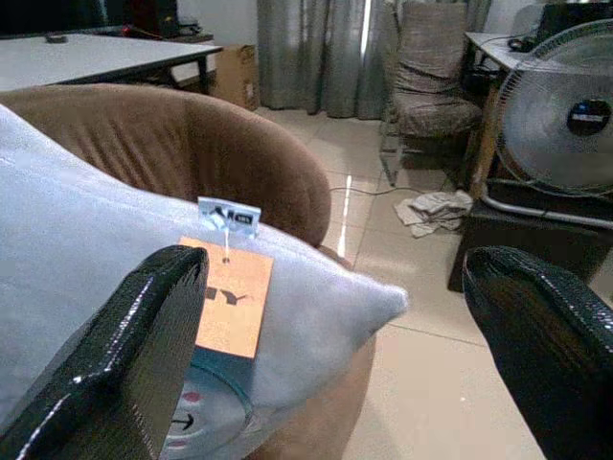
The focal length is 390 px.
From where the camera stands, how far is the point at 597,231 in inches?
41.28

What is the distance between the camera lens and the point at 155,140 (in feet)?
2.622

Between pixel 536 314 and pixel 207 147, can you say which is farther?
pixel 207 147

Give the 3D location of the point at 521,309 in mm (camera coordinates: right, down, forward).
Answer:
(44, 17, 80)

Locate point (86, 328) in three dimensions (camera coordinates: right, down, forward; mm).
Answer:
(-37, 17, 65)

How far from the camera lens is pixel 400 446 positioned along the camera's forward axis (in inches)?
33.71

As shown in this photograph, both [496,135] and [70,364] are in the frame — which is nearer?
[70,364]

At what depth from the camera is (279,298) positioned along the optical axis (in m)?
0.207

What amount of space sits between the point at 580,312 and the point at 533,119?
116.2 centimetres

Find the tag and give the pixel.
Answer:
[231,302]

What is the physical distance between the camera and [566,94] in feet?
3.260

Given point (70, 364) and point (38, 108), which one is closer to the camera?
point (70, 364)

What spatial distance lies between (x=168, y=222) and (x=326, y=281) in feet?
0.299

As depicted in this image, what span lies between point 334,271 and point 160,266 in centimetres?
14.6

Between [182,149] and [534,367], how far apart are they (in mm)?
818

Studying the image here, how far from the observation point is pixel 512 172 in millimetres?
1167

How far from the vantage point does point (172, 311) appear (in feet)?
0.255

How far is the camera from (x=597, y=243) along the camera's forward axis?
1.050 meters
